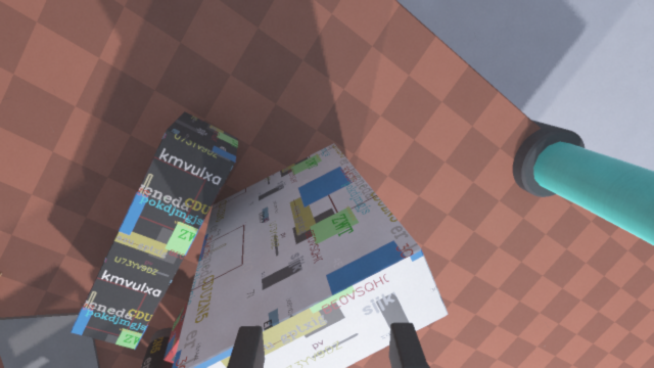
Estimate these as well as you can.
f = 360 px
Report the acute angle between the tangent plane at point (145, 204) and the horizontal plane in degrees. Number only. 0
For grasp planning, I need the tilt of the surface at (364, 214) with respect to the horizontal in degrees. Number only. 90
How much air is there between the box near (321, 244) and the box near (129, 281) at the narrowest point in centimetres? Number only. 0.9
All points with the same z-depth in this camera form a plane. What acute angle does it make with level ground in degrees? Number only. 24
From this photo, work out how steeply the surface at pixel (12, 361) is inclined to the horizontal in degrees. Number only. 0
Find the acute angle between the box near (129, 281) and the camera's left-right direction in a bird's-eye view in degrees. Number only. 59
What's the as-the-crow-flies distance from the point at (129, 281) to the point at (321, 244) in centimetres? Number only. 20.1
